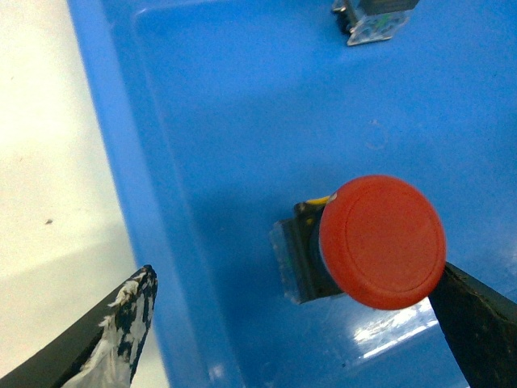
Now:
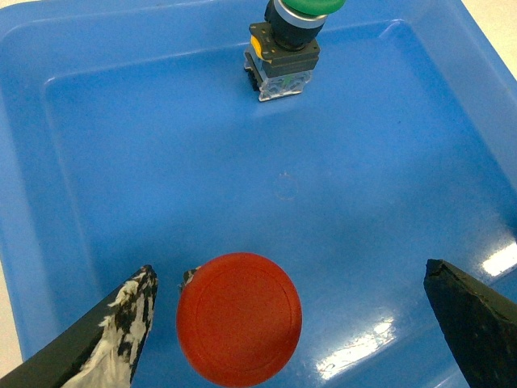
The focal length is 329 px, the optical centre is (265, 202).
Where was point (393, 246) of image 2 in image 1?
[484, 204]
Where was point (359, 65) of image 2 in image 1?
[452, 12]
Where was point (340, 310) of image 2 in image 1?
hidden
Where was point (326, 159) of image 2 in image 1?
[417, 110]
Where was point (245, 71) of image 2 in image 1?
[333, 13]
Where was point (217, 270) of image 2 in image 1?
[362, 190]
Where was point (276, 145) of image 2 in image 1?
[365, 93]
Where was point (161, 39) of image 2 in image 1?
out of view
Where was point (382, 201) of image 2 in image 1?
[474, 157]
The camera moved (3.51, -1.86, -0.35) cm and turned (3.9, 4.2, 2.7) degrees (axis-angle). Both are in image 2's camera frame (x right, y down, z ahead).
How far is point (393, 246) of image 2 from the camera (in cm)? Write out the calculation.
Match in image 1: (484, 204)
Lens distortion: small
Without the rotation = (484, 204) rotated by (-3.9, -4.2, -2.7) degrees = (451, 217)
Shift in x = 451 - 393 = 58 px
Pixels from centre = 451 - 265 = 186 px
Depth = (focal length * move right - pixels from centre * move ahead) / shift = (329 * 3.51 - 186 * (-0.35)) / 58 = (1154.79 - (-65.1)) / 58 = 1219.89 / 58 = 21.0 cm
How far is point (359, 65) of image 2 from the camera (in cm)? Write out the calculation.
Match in image 1: (452, 12)
Lens distortion: small
Without the rotation = (452, 12) rotated by (-3.9, -4.2, -2.7) degrees = (408, 40)
Shift in x = 408 - 359 = 49 px
Pixels from centre = 408 - 265 = 143 px
Depth = (focal length * move right - pixels from centre * move ahead) / shift = (329 * 3.51 - 143 * (-0.35)) / 49 = (1154.79 - (-50.05)) / 49 = 1204.84 / 49 = 24.6 cm
